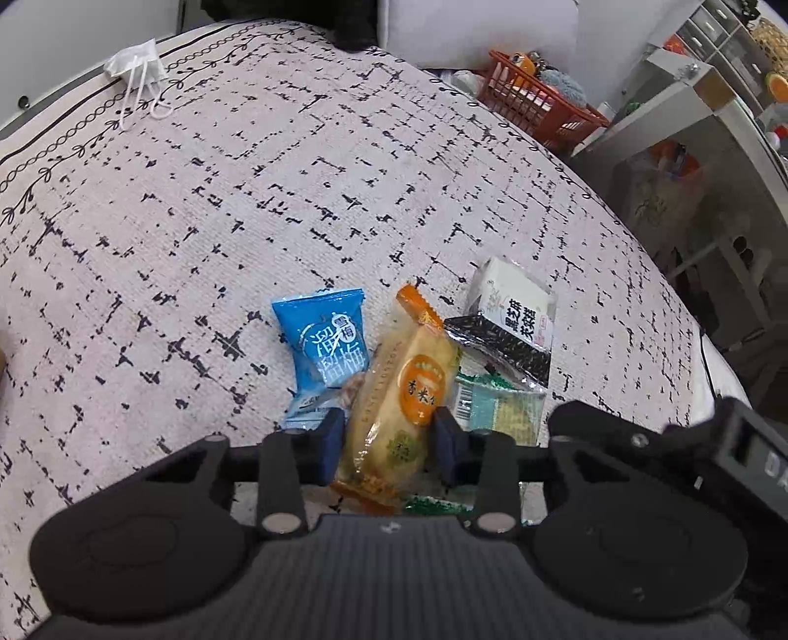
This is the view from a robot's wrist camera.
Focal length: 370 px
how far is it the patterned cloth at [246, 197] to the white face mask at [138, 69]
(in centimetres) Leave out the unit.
17.7
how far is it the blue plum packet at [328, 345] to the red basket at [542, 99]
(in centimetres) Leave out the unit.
35.7
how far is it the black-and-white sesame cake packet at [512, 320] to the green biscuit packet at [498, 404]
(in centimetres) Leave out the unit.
4.9
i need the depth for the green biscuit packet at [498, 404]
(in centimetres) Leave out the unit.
17.7
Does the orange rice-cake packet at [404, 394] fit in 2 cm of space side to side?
No
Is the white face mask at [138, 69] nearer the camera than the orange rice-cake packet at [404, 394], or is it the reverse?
orange rice-cake packet
